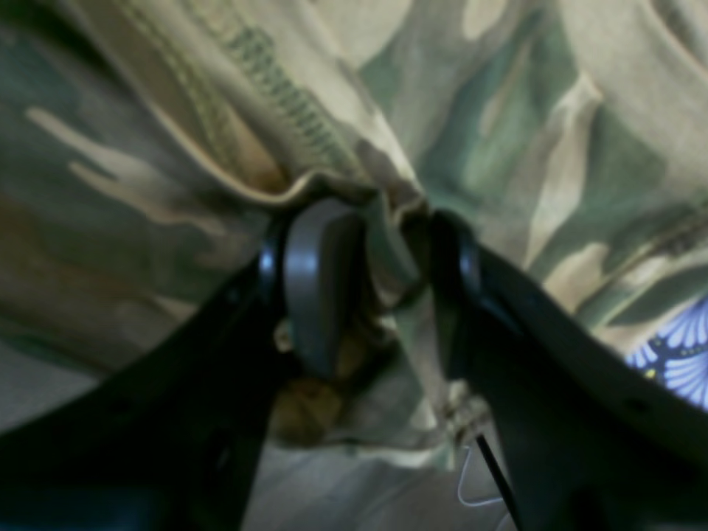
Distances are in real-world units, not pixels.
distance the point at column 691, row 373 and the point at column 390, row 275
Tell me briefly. Close to 5.3 inches.
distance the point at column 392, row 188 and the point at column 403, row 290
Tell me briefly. Close to 1.0 inches.
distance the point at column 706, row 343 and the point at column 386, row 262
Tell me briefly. Close to 5.3 inches.
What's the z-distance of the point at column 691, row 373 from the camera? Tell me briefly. 5.7 inches.
